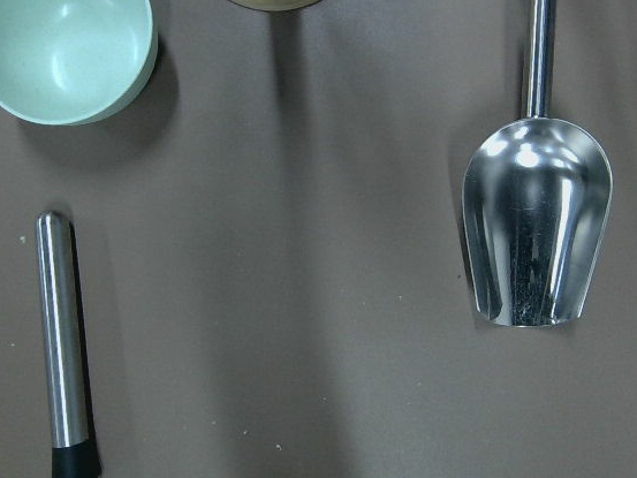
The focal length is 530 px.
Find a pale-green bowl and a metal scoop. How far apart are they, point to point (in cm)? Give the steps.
Pale-green bowl: at (63, 35), depth ~ 42.1 cm
Metal scoop: at (538, 179), depth ~ 35.7 cm
Difference across the image ~ 36.8 cm
Depth difference = 42.1 - 35.7 = 6.4 cm
Straight-line distance = sqrt(difference across the image**2 + depth difference**2) = sqrt(36.8**2 + 6.4**2) = 37.4 cm
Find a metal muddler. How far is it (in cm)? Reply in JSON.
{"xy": [74, 449], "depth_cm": 38.2}
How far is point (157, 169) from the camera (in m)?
0.416
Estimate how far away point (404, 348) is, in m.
0.388
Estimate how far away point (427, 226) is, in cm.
39.4
